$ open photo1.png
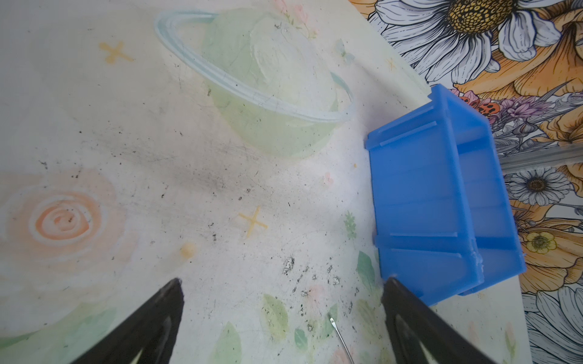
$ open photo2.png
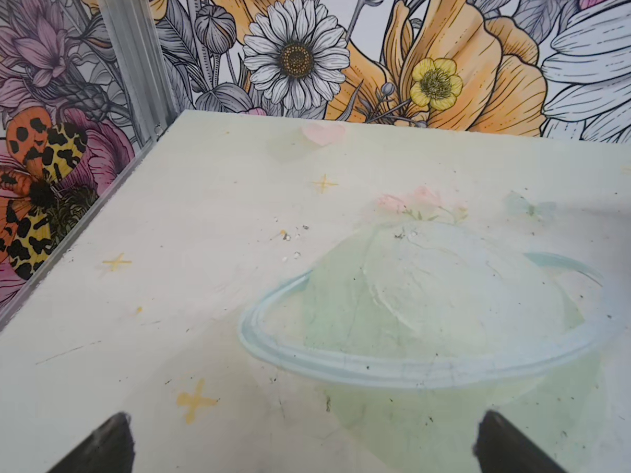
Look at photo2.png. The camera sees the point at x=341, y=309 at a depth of 26.1 cm.
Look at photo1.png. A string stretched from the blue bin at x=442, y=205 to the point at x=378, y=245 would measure 9.5 cm.
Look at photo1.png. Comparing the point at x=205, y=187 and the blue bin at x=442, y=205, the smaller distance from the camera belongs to the point at x=205, y=187.
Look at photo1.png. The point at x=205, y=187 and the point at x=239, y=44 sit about 17.3 cm from each other.
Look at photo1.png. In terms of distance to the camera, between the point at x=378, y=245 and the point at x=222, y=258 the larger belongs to the point at x=378, y=245.
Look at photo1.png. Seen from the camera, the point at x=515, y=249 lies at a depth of 27.0 cm.
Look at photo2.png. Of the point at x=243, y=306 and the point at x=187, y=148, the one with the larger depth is the point at x=187, y=148.
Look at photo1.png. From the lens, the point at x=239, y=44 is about 25.1 cm away.
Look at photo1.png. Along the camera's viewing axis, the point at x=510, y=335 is 45.8 cm out.
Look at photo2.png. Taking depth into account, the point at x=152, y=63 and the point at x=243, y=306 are 33.8 cm apart.
